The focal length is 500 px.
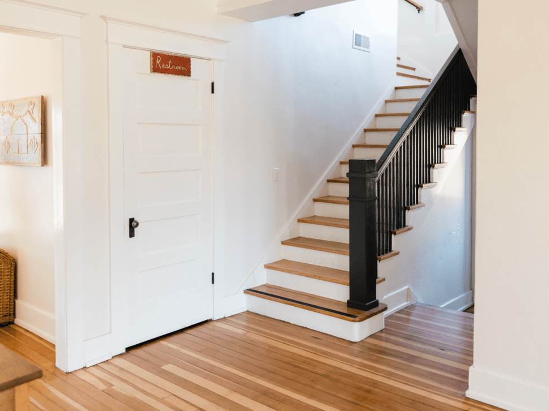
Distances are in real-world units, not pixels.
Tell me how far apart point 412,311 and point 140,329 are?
2269mm

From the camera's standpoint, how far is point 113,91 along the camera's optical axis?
3.30 metres

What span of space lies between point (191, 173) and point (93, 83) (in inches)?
39.3

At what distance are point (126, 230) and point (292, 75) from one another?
2.20m

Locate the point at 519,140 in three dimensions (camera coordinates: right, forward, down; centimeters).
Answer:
(129, 266, -34)

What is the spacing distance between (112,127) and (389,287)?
8.37 feet

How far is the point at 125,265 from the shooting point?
11.4 feet

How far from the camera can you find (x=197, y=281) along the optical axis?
3.99 m

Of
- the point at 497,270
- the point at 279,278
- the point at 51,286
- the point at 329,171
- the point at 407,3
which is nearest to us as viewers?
the point at 497,270

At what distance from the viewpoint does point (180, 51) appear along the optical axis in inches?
144

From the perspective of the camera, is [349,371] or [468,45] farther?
[468,45]

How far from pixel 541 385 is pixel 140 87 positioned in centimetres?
305

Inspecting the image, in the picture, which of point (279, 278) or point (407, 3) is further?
point (407, 3)

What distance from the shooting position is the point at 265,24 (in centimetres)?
434

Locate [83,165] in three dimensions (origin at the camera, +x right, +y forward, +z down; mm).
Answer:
(-1219, 3190, -258)

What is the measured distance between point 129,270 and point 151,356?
24.1 inches

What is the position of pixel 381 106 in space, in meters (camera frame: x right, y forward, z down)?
(1.28, 6.01, -1.18)

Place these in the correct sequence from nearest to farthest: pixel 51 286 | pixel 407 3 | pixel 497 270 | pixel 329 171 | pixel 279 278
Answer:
pixel 497 270 → pixel 51 286 → pixel 279 278 → pixel 329 171 → pixel 407 3

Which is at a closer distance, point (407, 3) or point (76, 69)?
point (76, 69)

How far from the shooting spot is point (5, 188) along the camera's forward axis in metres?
4.14

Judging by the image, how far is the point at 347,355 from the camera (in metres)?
3.45

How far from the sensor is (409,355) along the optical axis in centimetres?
343

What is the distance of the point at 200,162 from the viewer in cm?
391
